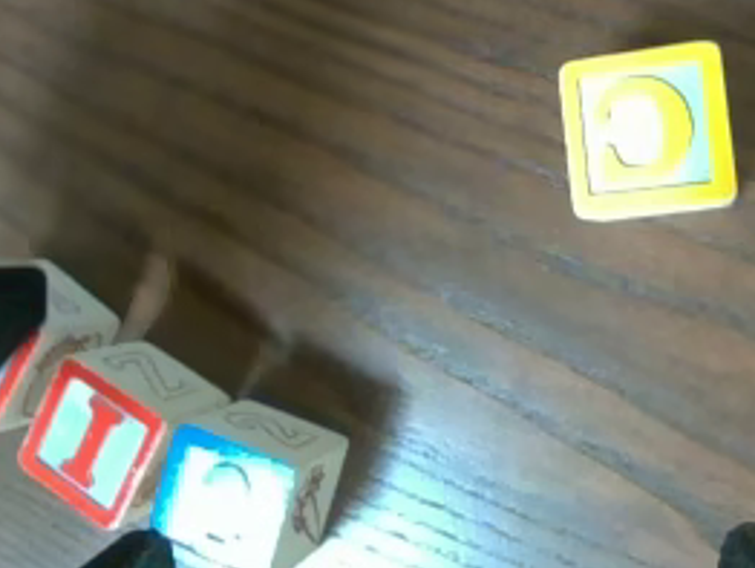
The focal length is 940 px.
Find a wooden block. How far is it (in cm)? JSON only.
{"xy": [255, 462], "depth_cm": 19.4}
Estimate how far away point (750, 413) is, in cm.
19.6
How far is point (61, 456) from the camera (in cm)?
20.8
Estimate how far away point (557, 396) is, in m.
0.207
